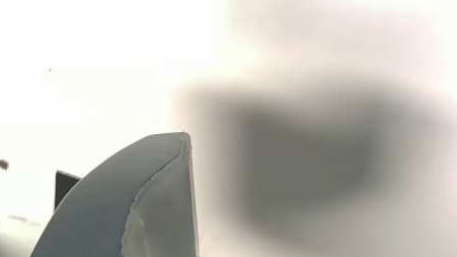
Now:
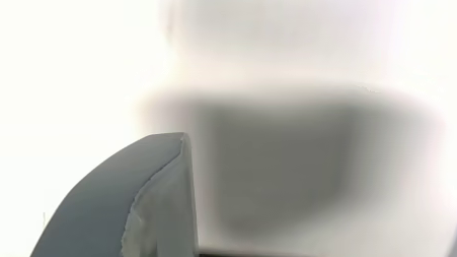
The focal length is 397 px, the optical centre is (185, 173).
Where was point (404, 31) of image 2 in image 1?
out of view
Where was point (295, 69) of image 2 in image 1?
out of view
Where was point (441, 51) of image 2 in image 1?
out of view
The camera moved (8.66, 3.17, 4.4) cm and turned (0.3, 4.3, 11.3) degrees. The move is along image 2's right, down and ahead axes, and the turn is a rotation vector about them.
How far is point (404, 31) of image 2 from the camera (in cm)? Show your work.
In image 1: out of view, so can't triangulate
Estimated depth ≈ 18.0 cm
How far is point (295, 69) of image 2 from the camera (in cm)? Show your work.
In image 1: out of view, so can't triangulate
Estimated depth ≈ 19.2 cm
